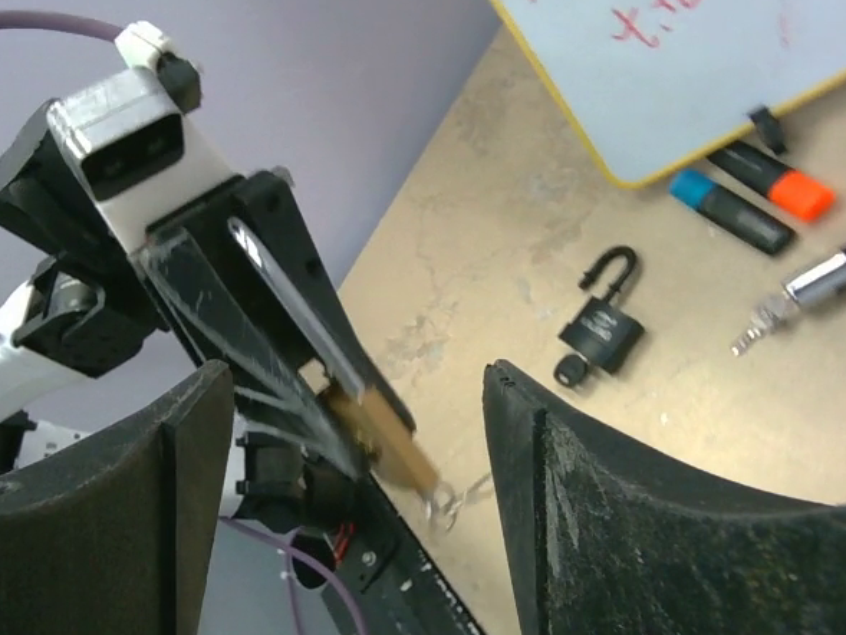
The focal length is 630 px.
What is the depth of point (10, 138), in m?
0.66
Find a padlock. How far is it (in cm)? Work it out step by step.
Position in the image: (605, 332)
Endpoints: (585, 377), (633, 249)
Apparent span = √((633 − 585)² + (377 − 249)²) = 137 px
Actual span ≈ 11.9 cm
Depth = focal length × actual span ÷ apparent span = 630 × 11.9 ÷ 137 = 54.7 cm
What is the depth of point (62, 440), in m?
0.54
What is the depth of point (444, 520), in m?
0.59
